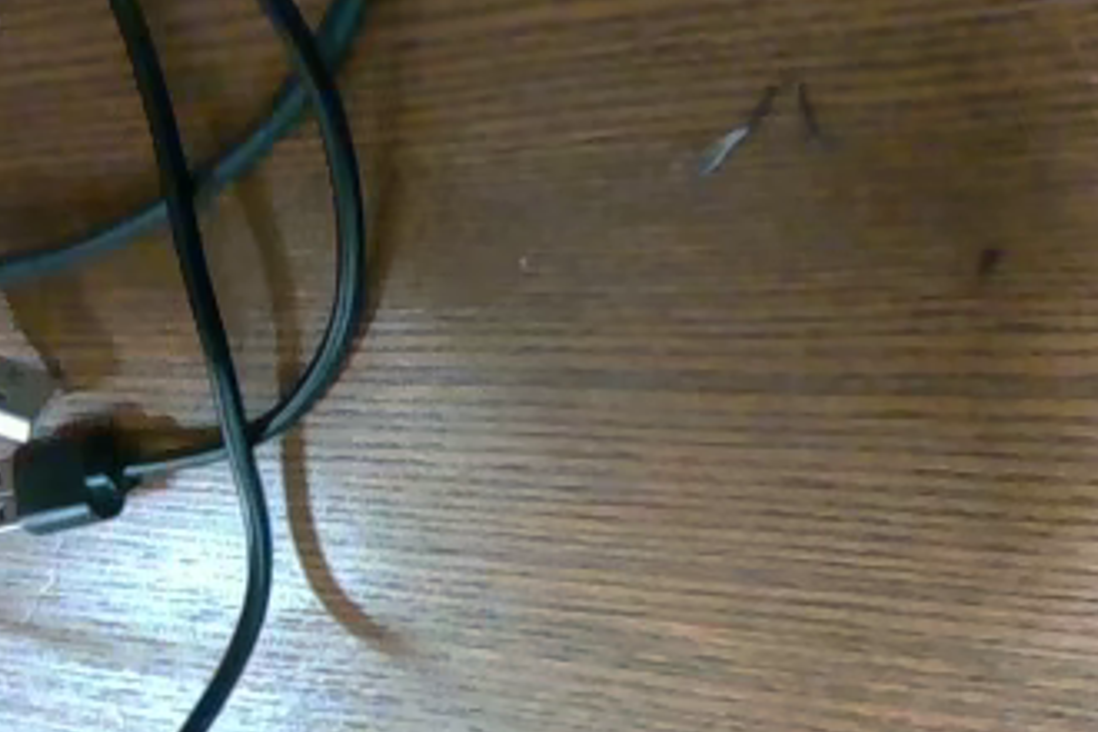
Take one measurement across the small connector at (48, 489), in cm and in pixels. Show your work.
Physical size ≈ 1.5 cm
Endpoints: (39, 440), (57, 531)
Size in the image = sqrt((57 - 39)^2 + (531 - 440)^2) = 93 px
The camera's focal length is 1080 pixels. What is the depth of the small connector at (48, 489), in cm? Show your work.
Distance from the camera = focal length * physical size / size in the image = 1080 * 1.5 / 93 = 17.4 cm
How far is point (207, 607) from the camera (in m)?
0.181
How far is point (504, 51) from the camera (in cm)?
13.3
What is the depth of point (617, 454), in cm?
14.4
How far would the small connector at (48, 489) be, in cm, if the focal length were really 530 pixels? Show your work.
Distance from the camera = focal length * physical size / size in the image = 530 * 1.5 / 93 = 8.5 cm
